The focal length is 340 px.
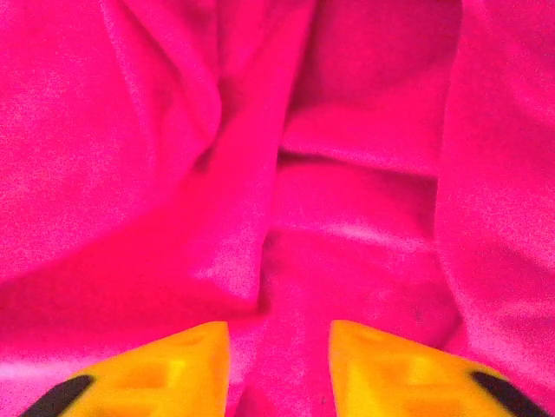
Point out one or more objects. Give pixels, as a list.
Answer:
- t-shirt [347,130]

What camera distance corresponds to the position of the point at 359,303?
14.4cm

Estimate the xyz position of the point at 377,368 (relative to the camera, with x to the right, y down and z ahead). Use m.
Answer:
(0.021, 0.032, 0.067)

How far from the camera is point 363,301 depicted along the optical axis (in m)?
0.14

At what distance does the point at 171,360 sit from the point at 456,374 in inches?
2.16

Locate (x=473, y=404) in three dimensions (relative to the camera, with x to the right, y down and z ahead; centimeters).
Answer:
(3.2, 3.1, 5.3)

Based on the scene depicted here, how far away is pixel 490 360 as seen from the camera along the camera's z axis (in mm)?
122

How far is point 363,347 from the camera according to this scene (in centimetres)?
7.3

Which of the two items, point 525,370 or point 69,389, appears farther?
point 525,370

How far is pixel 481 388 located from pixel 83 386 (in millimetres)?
69

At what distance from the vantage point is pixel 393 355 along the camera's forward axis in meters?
0.07

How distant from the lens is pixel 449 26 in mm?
107

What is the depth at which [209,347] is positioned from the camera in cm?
7.3

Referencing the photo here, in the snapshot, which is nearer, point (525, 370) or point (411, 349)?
point (411, 349)

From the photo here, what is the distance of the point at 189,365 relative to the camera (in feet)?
0.22

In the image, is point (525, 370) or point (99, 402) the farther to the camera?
point (525, 370)
